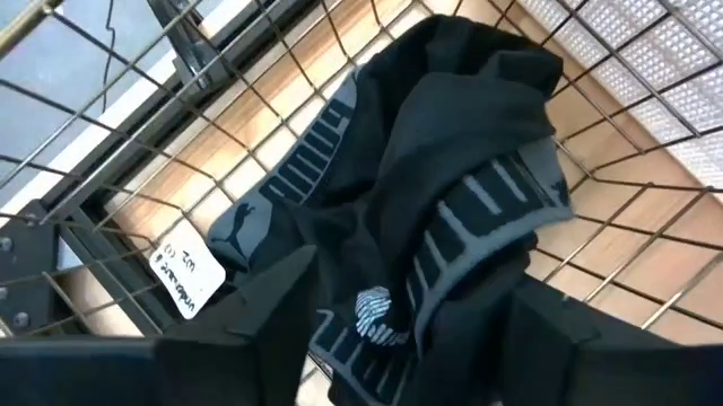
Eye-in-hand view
the black cloth seen at (453,169) offset left or right of the jaws = 12 millimetres to the right.
Cam view up-or-down from the tool axis for the black cloth seen at (453,169) = Up.
